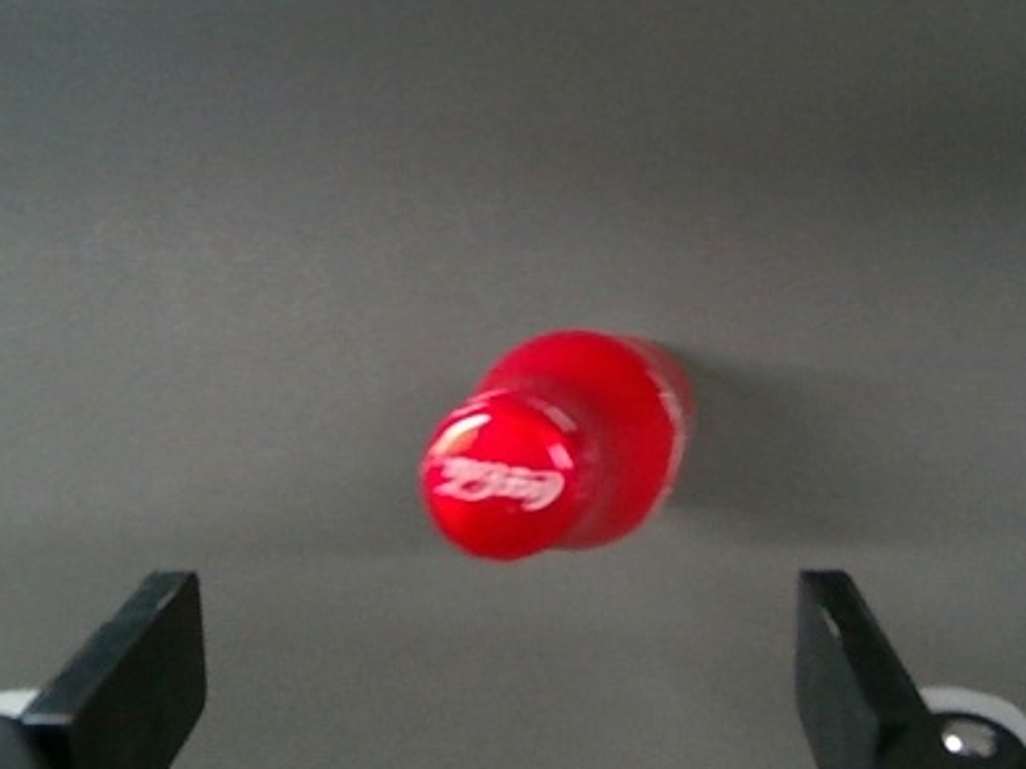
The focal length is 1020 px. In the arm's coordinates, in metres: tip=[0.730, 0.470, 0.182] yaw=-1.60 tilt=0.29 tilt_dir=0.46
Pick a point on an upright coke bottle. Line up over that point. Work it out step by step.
Upright coke bottle: pixel (554, 444)
Spot straight below the gripper: (511, 568)
Error right in the picture ≈ 0.008 m
Error up in the picture ≈ 0.020 m
Picture right, in the arm's axes = (cos(yaw), sin(yaw)) = (cos(-1.60), sin(-1.60)) = (-0.029, -1.000)
Picture up, in the arm's axes = (-sin(yaw), cos(yaw)) = (1.000, -0.029)
Move = error right * picture right + error up * picture up = 0.008 * (-0.029, -1.000) + 0.020 * (1.000, -0.029) = (0.020, -0.009) m
New position = tip + move = (0.730, 0.470) + (0.020, -0.009) = (0.750, 0.461) m
Length of the move = sqrt(0.020^2 + (-0.009)^2) = 0.022 m
Lined up before moving (within 0.02 m)? 0.022 >= 0.02, so no
